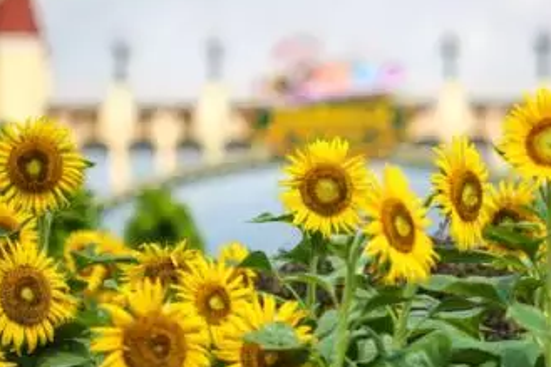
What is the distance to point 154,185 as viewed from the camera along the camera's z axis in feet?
96.8

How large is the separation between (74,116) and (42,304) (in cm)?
2813

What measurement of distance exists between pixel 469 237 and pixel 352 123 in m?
27.6

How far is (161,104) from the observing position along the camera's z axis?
30182 mm

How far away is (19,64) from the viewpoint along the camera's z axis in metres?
30.4

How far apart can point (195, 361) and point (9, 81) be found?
94.4 ft

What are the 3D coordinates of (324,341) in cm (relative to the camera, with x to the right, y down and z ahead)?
(7, 24, 236)

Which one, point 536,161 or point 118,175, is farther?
point 118,175

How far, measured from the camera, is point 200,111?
97.9 ft

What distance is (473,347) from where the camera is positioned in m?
2.41

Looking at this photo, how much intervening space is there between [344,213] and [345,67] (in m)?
28.0

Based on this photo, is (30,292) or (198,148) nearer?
(30,292)

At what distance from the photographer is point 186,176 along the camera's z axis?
2979 cm

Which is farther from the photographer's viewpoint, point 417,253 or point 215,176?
point 215,176

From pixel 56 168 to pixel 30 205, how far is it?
7cm

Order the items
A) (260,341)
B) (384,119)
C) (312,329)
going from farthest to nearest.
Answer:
(384,119), (312,329), (260,341)

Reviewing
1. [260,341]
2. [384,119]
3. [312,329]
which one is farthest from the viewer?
[384,119]

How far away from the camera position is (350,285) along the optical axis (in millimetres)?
2235

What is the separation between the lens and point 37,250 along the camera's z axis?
2646 millimetres

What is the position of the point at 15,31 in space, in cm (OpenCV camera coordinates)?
(-499, -293, 3041)

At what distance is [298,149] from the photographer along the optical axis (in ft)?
7.61

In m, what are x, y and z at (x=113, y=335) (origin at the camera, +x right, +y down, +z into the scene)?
(-0.22, 0.20, 2.11)

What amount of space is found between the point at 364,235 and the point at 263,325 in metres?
0.21
